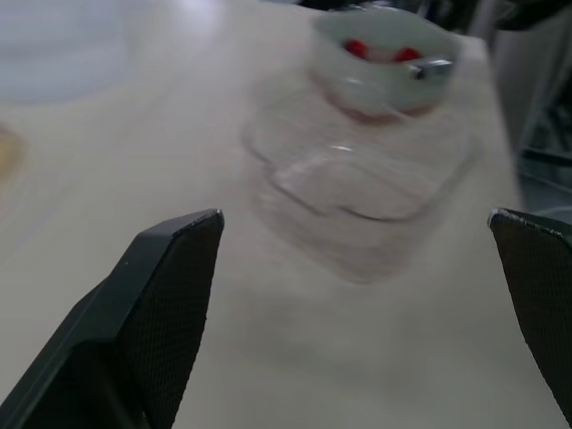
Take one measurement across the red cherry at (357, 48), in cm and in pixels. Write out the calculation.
True size ~ 3.1 cm
Edges: (346, 43), (367, 54)
Apparent size = sqrt((367 - 346)**2 + (54 - 43)**2) = 24 px
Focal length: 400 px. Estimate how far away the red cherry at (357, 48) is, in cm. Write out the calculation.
Distance = focal length * true size / apparent size = 400 * 3.1 / 24 = 51.7 cm
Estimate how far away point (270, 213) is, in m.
0.32
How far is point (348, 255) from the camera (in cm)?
30.5
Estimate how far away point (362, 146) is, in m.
0.42
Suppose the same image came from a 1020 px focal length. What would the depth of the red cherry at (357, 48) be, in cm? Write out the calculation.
Distance = focal length * true size / apparent size = 1020 * 3.1 / 24 = 131.8 cm
